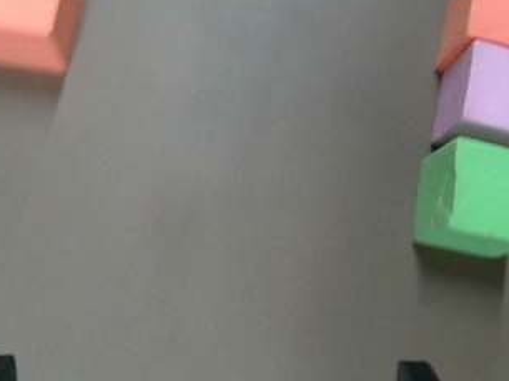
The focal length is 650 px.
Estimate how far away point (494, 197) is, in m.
0.408
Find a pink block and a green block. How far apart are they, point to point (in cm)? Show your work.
Pink block: pixel (498, 92), depth ~ 42.8 cm
Green block: pixel (479, 188), depth ~ 40.8 cm
Difference across the image ~ 6.6 cm
Depth difference = 42.8 - 40.8 = 2.0 cm
Straight-line distance = sqrt(difference across the image**2 + depth difference**2) = sqrt(6.6**2 + 2.0**2) = 6.9 cm
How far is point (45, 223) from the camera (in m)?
0.437
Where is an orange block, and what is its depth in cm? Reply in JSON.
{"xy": [20, 5], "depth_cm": 41.2}
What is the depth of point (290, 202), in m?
0.456
